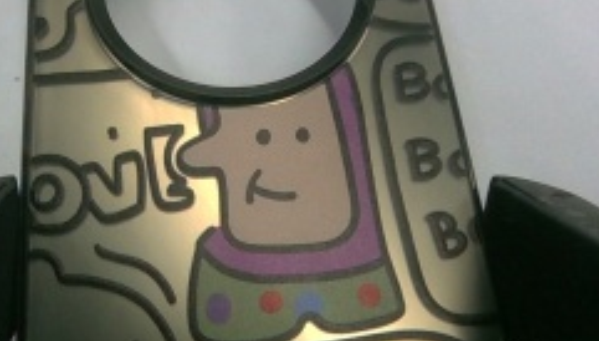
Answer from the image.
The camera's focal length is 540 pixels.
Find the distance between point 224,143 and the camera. 86 mm
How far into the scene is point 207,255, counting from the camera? 78 mm
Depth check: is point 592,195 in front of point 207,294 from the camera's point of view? no
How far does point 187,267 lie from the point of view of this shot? 77 mm
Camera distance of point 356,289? 80 mm
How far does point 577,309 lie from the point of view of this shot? 75 mm
